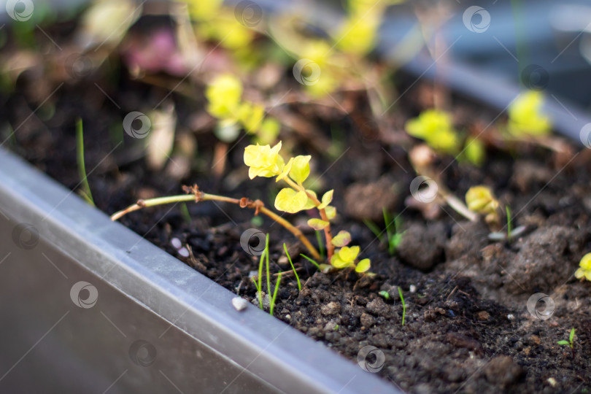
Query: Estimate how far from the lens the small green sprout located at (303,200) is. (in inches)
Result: approx. 9.8 in
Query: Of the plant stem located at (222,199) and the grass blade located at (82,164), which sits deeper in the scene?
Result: the grass blade
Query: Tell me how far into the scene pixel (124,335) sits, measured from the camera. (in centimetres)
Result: approx. 26.5 cm
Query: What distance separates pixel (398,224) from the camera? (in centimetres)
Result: approx. 31.2 cm
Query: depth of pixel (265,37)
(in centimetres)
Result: approx. 41.1 cm
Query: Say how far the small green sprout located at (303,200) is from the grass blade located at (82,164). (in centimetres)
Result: approx. 10.3 cm
